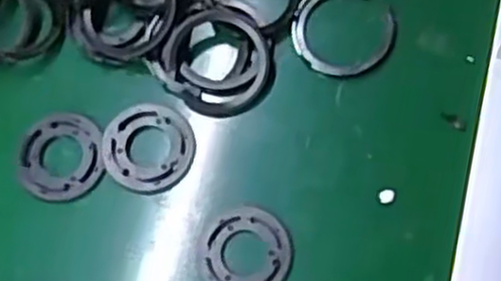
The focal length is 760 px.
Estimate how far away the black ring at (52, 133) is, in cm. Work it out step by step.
Endpoints: (60, 112), (60, 202)
Actual size ≈ 4.4 cm
Apparent size = 202 - 112 = 90 px
Distance from the camera = focal length · actual size / apparent size = 760 · 4.4 / 90 = 37.2 cm
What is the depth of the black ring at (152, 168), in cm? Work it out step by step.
Endpoints: (101, 148), (195, 148)
Actual size ≈ 4.6 cm
Apparent size = 195 - 101 = 94 px
Distance from the camera = focal length · actual size / apparent size = 760 · 4.6 / 94 = 37.2 cm
